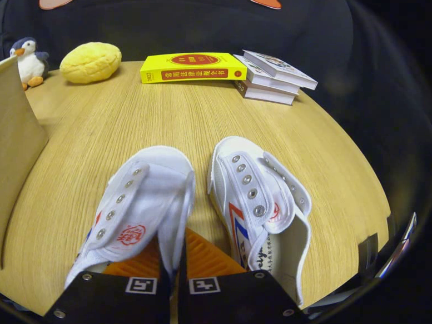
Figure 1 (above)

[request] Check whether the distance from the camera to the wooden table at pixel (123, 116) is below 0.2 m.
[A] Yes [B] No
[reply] [B] No
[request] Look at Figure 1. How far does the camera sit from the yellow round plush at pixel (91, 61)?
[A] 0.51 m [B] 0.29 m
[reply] [B] 0.29 m
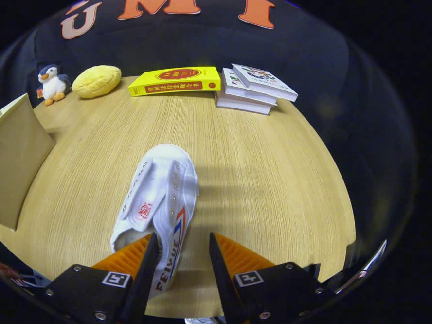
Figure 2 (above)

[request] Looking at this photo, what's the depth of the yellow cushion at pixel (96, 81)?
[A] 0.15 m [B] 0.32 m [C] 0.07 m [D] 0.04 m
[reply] [B] 0.32 m
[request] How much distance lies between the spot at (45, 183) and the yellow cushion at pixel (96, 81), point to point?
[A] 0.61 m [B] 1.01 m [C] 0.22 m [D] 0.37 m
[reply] [D] 0.37 m
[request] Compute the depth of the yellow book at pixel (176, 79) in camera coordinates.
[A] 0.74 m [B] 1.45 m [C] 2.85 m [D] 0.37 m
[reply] [D] 0.37 m
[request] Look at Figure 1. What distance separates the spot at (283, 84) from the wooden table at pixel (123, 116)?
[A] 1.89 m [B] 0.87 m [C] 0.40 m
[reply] [C] 0.40 m
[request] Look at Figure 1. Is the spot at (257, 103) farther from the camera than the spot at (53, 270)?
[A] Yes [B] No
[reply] [A] Yes
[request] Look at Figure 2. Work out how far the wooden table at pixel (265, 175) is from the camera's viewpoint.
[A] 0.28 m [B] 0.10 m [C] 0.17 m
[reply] [A] 0.28 m
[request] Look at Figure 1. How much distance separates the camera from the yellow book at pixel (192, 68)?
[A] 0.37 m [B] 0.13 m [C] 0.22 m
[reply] [A] 0.37 m
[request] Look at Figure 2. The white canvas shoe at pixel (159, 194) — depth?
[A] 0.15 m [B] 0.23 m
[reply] [A] 0.15 m
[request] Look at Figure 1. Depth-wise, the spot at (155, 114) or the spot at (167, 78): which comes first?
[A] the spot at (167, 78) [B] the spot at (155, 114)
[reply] [B] the spot at (155, 114)
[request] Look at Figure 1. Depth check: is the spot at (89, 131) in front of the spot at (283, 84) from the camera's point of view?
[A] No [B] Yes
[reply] [B] Yes
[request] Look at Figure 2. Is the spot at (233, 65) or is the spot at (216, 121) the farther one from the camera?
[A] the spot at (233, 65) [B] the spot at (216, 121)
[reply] [A] the spot at (233, 65)
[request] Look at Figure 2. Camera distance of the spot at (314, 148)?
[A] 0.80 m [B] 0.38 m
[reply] [B] 0.38 m
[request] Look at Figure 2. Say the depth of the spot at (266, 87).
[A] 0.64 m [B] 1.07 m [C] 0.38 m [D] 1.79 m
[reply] [C] 0.38 m
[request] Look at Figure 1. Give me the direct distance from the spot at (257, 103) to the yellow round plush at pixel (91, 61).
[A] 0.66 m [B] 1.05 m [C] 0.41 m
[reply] [C] 0.41 m
